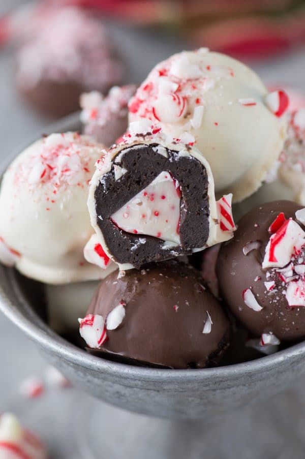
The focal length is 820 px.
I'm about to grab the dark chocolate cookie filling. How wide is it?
2.7 cm
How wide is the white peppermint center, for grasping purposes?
1.6 cm
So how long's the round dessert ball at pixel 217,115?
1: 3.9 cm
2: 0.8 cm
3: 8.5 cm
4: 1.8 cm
1
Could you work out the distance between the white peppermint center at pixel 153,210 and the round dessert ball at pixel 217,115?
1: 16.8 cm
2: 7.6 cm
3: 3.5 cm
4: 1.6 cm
3
